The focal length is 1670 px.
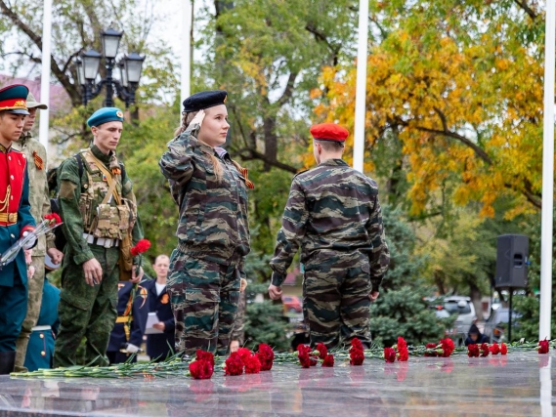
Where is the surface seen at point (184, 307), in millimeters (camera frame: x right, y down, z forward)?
(-612, 643, 10885)

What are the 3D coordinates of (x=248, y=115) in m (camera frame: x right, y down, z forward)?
(-0.72, -2.29, 41.10)

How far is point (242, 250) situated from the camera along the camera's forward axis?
11.3m

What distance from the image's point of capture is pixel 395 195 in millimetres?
40705

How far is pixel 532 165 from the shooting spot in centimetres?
3029

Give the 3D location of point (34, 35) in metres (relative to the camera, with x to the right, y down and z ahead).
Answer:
(-5.85, -4.16, 40.16)

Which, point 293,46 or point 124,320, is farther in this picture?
point 293,46

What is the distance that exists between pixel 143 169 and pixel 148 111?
4.63 metres

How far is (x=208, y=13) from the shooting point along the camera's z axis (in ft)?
140

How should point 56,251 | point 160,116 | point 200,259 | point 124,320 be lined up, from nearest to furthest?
point 200,259
point 56,251
point 124,320
point 160,116

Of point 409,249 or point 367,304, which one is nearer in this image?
point 367,304

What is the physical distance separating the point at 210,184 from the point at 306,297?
210cm

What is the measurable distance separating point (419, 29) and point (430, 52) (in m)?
0.66

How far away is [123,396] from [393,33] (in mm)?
24677

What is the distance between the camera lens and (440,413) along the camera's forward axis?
619 cm

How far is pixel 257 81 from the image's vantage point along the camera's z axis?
4147 centimetres

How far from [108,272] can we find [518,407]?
6846mm

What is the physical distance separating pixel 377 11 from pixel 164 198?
933 centimetres

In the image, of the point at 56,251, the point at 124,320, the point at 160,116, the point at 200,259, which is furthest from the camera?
the point at 160,116

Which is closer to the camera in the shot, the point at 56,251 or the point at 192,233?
the point at 192,233

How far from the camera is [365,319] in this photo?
13.0 meters

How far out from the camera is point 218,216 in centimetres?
1112

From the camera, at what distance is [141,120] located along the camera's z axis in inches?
1646
